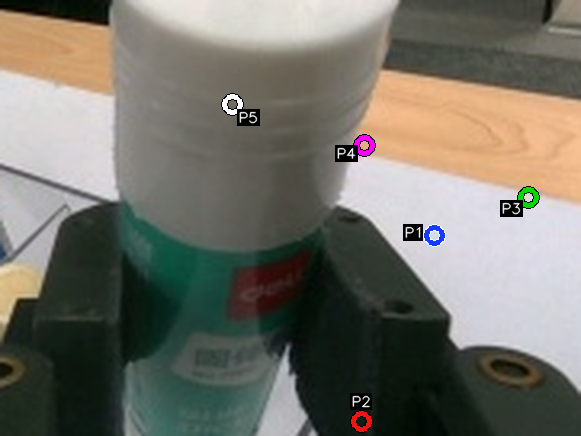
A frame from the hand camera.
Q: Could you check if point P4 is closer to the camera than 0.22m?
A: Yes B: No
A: B
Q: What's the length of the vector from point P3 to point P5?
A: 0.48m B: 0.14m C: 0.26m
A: C
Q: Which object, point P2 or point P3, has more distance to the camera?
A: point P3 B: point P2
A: A
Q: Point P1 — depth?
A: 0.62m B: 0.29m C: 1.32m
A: B
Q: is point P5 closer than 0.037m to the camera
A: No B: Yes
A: A
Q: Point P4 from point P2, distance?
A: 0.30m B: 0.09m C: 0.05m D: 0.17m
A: A
